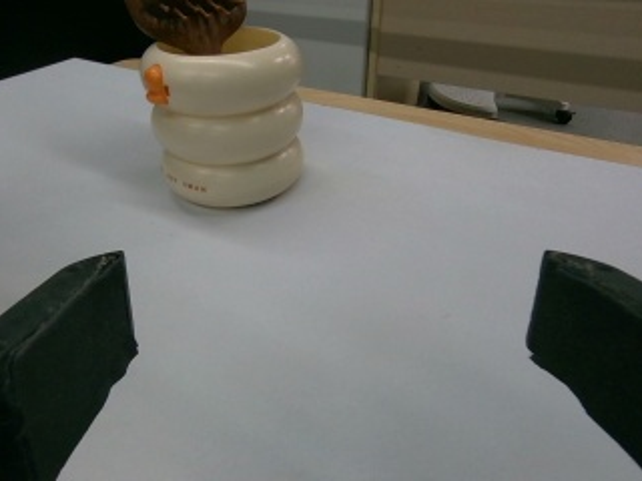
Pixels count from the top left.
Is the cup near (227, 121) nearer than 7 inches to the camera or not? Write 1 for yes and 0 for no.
0
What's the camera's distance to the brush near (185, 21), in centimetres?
25.6 centimetres
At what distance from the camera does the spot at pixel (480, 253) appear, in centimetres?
26.2 centimetres
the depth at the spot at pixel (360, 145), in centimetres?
37.8 centimetres
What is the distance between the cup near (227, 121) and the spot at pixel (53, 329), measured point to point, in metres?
0.212 metres
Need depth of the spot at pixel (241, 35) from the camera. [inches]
11.5 inches
